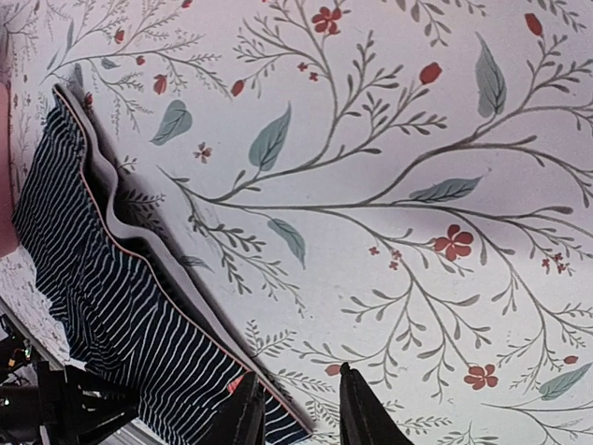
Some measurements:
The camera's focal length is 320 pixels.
Question: Range to the spot at (249, 321)?
Answer: Close to 17.4 cm.

Question: Need the closer of the spot at (253, 412) and the spot at (238, 93) to the camera.
Answer: The spot at (253, 412) is closest.

Question: So how far away from us is the spot at (67, 219) in this picture?
Answer: It's about 23.0 cm away.

Question: How far from the spot at (253, 412) is the spot at (524, 289)?
Answer: About 11.9 cm.

Question: Tell me how far into the scene the spot at (484, 380) sits, measured from the camera.
Answer: Roughly 12.9 cm from the viewpoint.

Question: Find the distance between the spot at (394, 257) and the camera.
Answer: The depth is 13.2 cm.

